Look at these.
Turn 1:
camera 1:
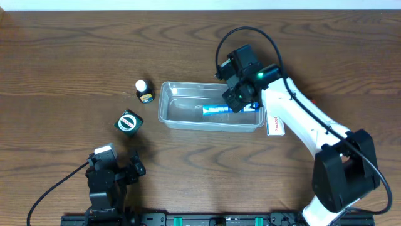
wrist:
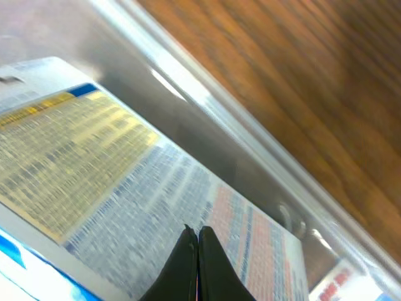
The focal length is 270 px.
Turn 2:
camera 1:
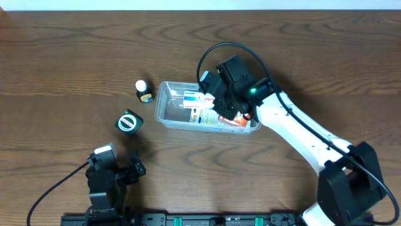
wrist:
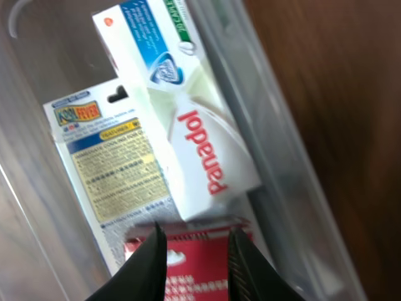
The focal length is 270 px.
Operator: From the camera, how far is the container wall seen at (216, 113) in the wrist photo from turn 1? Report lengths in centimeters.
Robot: About 18.1 cm.
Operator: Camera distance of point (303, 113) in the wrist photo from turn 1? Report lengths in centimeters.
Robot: 18.2 cm from the camera.
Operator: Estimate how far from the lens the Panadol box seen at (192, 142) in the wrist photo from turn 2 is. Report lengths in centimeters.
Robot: Its depth is about 14.6 cm.
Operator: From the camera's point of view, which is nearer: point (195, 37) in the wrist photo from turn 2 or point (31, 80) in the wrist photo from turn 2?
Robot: It looks like point (195, 37) in the wrist photo from turn 2 is nearer.
